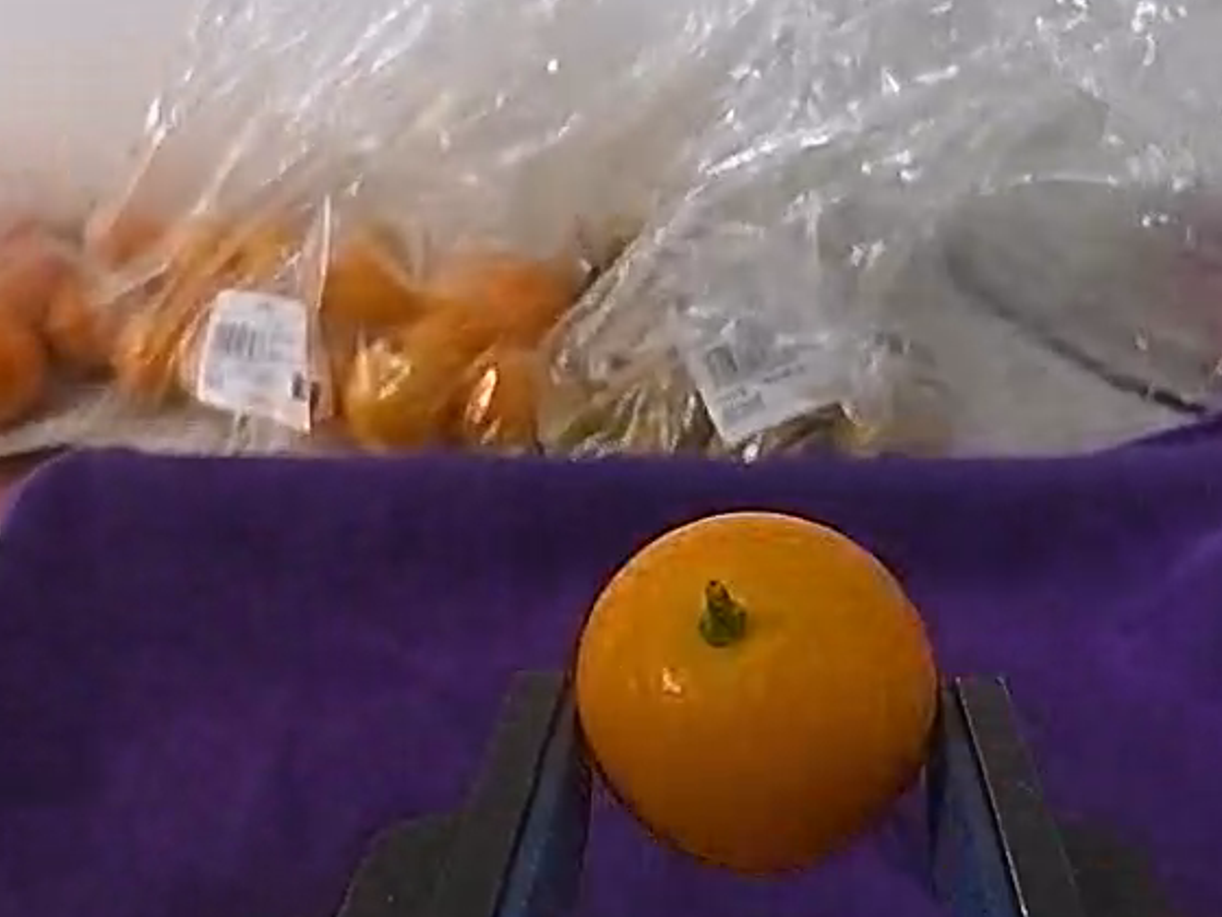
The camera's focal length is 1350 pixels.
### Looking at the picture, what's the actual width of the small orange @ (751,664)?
I'd put it at 0.030 metres.

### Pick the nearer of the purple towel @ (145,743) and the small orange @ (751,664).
It's the small orange.

